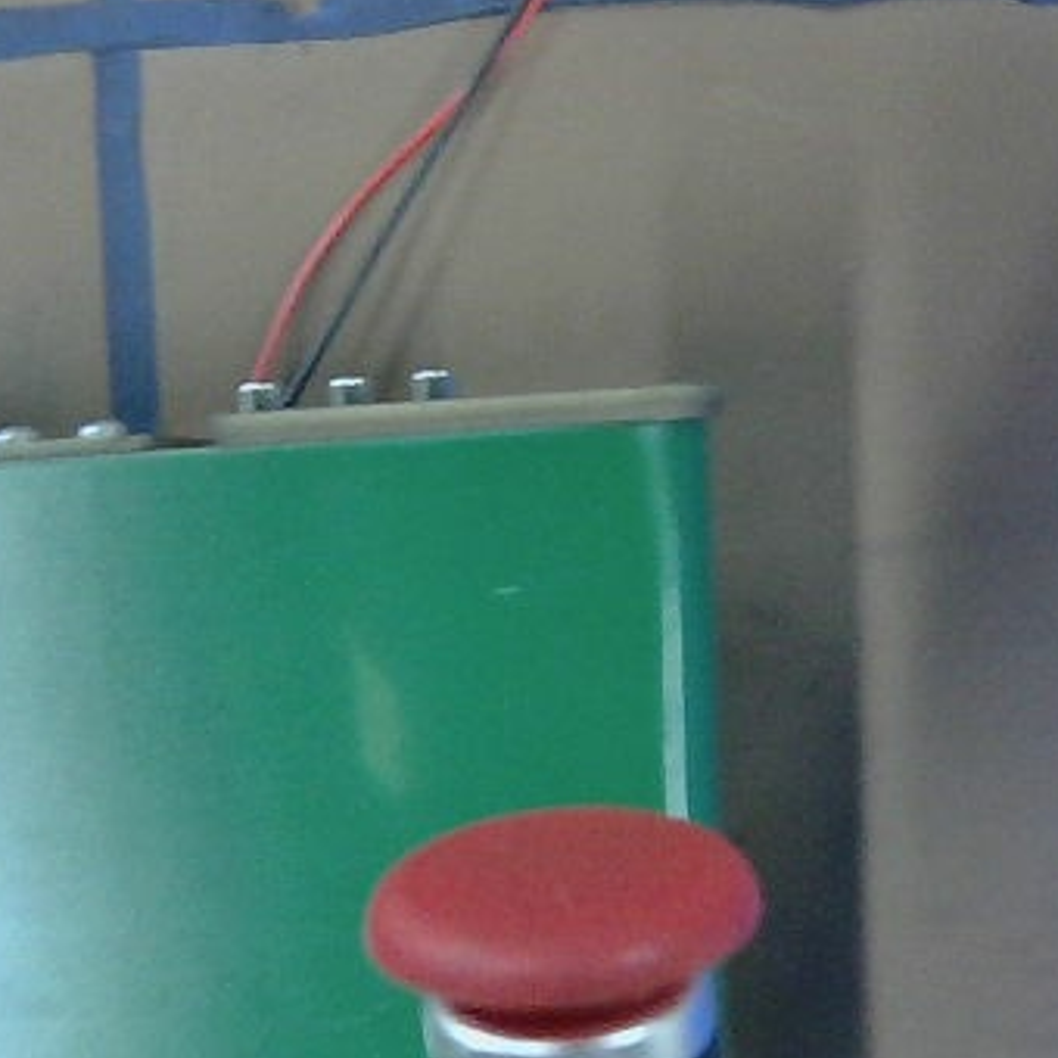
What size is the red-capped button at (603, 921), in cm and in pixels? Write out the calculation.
Physical span ~ 4.1 cm
Edges: (368, 921), (757, 921)
Apparent span = 757 - 368 = 389 px
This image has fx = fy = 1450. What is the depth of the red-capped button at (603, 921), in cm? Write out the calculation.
Depth = focal length * physical span / apparent span = 1450 * 4.1 / 389 = 15.3 cm
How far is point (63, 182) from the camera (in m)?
0.295
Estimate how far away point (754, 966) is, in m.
0.318
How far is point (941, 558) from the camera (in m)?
0.303
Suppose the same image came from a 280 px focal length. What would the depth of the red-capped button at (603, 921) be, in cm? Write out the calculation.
Depth = focal length * physical span / apparent span = 280 * 4.1 / 389 = 3.0 cm
